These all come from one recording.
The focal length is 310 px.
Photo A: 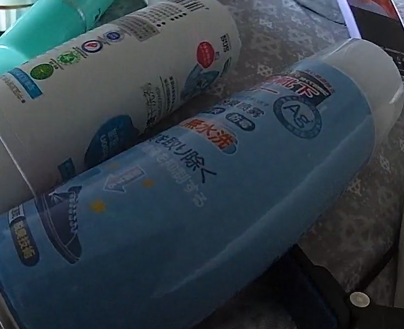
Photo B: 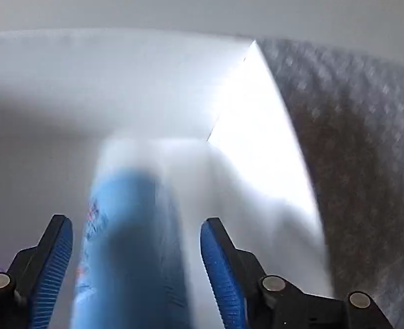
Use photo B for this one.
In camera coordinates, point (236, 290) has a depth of 8 cm.
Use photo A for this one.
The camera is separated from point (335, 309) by 7 cm.
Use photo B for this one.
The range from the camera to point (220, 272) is 10 cm.
